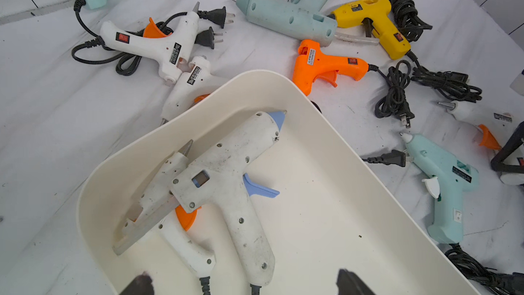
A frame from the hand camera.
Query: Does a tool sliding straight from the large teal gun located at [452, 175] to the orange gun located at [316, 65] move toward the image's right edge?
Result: no
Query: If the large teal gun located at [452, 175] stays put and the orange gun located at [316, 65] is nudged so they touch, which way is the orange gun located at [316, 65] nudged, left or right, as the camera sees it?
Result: right
